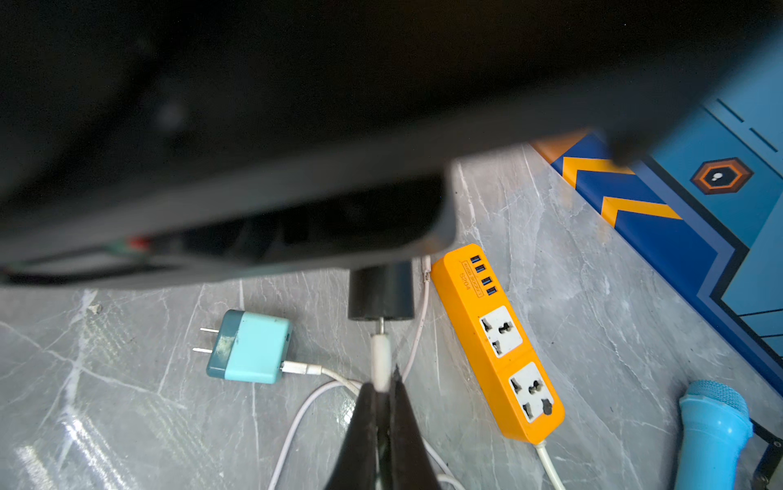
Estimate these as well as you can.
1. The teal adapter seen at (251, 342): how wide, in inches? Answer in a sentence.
To fit around the teal adapter seen at (251, 342), the fingers should spread 1.8in.
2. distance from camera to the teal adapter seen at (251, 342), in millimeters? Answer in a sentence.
From the lens, the teal adapter seen at (251, 342) is about 187mm away.
